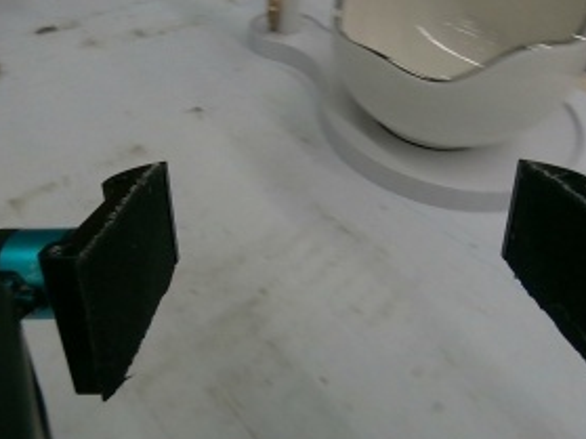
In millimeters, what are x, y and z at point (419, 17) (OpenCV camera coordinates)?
(80, -128, 285)

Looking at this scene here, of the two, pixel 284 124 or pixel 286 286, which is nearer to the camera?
pixel 286 286

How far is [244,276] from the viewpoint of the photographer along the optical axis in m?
0.204

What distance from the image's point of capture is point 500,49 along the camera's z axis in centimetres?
27.3

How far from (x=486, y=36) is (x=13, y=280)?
11.31 inches

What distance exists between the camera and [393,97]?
0.724 feet

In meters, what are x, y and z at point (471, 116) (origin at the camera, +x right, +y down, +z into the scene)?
(0.084, -0.049, 0.213)

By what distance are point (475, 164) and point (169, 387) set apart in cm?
19.2

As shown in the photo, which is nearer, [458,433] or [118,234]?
[118,234]

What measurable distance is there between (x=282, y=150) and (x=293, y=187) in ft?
0.107

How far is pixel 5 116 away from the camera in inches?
11.10

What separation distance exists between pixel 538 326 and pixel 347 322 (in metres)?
0.086

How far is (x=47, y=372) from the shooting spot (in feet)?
0.566

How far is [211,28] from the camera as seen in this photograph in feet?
1.223

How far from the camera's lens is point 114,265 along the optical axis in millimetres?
83

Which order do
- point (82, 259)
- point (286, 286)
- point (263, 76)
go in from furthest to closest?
point (263, 76)
point (286, 286)
point (82, 259)

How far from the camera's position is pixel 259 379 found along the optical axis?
17.3cm

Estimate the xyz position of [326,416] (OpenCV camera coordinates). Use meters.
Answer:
(0.012, 0.073, 0.167)

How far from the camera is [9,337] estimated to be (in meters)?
0.061

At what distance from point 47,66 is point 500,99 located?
0.299m

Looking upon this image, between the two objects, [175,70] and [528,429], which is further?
[175,70]

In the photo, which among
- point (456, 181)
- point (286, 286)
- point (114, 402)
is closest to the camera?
point (114, 402)

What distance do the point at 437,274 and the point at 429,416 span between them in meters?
0.069
